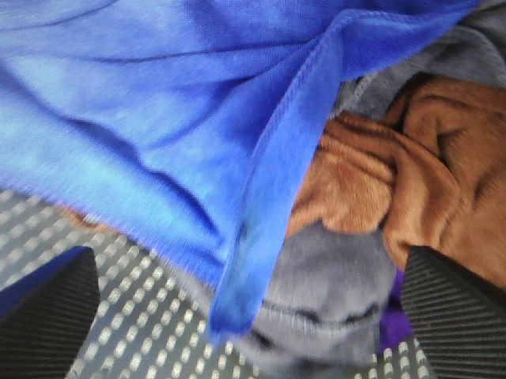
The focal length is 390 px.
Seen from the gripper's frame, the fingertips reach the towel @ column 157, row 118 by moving four centimetres left, three centimetres up and eight centimetres forward.
